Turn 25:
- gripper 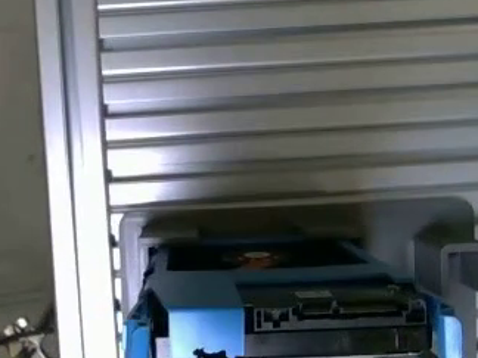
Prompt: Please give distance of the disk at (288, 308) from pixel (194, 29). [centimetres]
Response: 20.3

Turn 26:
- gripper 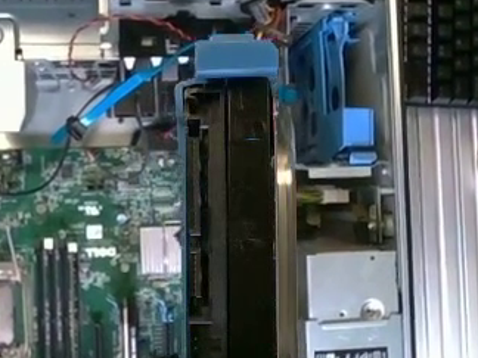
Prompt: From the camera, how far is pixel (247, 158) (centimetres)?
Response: 12.0

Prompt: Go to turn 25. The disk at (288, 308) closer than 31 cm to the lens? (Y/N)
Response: Y.

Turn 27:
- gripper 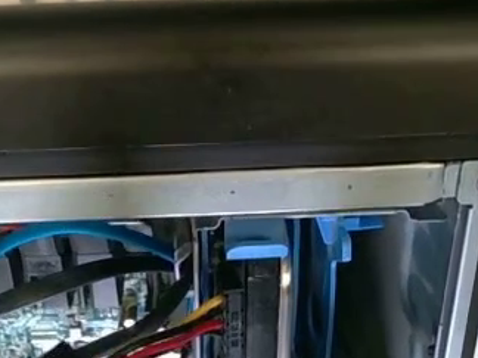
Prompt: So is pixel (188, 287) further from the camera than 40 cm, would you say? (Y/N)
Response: N.

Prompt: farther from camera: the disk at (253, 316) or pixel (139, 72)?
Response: disk at (253, 316)

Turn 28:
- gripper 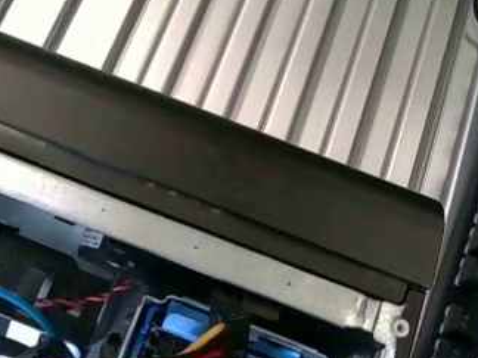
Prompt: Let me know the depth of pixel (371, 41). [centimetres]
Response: 38.8

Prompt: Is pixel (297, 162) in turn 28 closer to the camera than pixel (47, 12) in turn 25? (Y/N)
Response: Y.

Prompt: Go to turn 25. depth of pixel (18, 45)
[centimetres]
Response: 116.2

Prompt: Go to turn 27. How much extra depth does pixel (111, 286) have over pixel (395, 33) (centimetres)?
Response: 9.9

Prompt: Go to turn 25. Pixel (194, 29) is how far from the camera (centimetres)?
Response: 35.0

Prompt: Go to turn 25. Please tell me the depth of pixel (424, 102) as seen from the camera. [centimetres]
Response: 36.7

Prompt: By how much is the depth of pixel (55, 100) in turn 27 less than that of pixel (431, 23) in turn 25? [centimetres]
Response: 24.0

